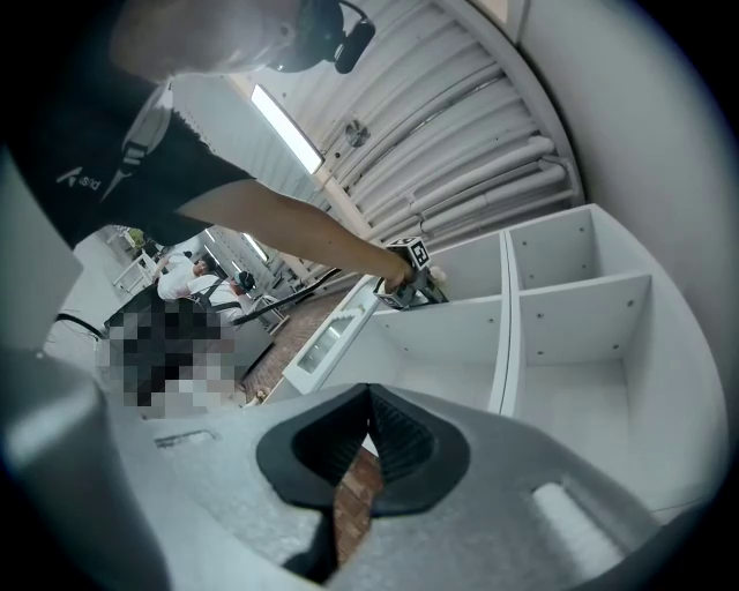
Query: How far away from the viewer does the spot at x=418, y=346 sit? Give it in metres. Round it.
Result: 0.55 m
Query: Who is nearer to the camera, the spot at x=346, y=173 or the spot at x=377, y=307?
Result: the spot at x=377, y=307
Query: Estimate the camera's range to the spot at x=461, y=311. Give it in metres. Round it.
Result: 0.36 m
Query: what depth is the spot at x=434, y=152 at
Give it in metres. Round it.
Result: 1.14 m
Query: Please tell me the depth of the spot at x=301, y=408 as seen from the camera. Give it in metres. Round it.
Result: 0.07 m
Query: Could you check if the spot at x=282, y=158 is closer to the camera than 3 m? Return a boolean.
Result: true
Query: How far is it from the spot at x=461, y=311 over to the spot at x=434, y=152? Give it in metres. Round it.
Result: 1.45 m
